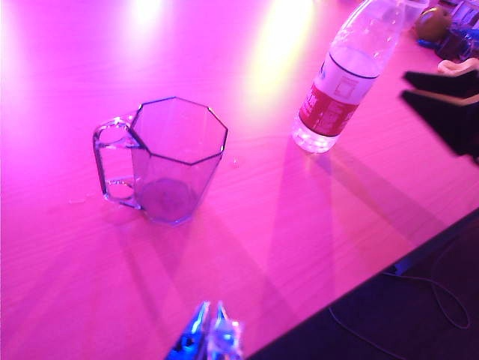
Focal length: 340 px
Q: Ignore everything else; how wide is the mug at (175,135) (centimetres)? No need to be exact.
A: It measures about 10 centimetres.
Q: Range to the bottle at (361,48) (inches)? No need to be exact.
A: 14 inches from the camera.
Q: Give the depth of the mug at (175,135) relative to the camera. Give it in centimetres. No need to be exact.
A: It's 33 centimetres away.
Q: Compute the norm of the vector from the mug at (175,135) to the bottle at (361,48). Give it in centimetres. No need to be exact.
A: Approximately 21 centimetres.
